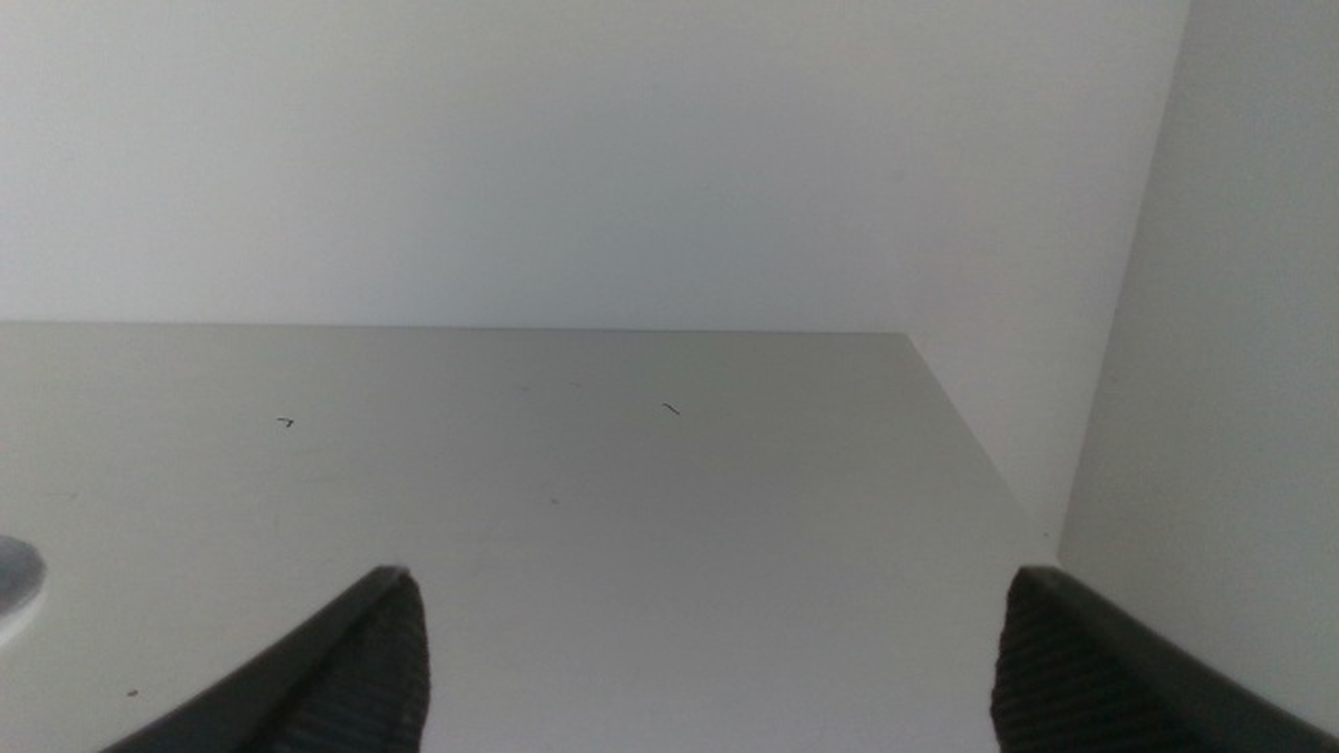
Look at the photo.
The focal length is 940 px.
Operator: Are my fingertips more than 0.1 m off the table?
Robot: yes
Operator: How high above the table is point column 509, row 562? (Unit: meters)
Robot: about 0.000 m
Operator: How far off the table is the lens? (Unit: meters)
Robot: about 0.254 m
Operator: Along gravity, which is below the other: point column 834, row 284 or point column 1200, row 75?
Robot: point column 834, row 284
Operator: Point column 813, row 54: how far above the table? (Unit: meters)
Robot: about 0.189 m
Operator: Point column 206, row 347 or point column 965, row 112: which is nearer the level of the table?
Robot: point column 206, row 347
